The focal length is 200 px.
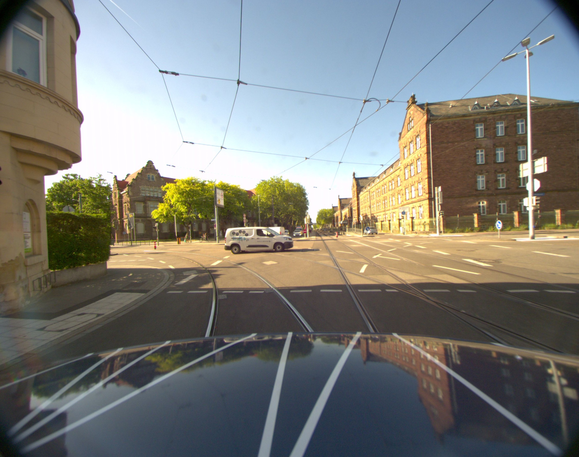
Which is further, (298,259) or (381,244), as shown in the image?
(381,244)

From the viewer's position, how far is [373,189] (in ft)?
206

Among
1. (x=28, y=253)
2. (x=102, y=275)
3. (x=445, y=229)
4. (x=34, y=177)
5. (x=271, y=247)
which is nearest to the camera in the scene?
(x=34, y=177)

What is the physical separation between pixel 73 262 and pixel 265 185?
168ft

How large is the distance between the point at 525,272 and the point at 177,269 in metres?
13.3

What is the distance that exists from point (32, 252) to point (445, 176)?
1572 inches

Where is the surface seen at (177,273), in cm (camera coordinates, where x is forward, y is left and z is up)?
(880, 489, -184)

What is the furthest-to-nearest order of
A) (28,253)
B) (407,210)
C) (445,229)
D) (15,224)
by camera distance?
1. (407,210)
2. (445,229)
3. (28,253)
4. (15,224)

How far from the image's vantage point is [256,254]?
13805mm

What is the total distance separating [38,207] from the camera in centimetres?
580

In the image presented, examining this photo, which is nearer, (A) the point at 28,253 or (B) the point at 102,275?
(A) the point at 28,253

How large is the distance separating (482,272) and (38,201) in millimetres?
13676

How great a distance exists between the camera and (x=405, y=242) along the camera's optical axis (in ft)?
59.2

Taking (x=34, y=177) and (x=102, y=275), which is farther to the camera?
(x=102, y=275)

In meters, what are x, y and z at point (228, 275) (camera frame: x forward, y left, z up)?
(7.94, 2.44, -1.73)

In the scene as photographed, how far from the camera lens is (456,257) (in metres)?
9.67

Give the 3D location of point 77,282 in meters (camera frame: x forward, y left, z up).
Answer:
(6.99, 7.31, -1.79)

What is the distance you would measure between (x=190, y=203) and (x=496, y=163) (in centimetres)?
5075

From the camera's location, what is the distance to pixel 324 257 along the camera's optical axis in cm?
1110

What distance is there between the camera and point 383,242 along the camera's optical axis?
19.1 m

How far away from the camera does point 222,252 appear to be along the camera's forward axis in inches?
635

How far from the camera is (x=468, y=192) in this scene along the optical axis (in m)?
29.9

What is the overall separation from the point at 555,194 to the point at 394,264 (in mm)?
39188
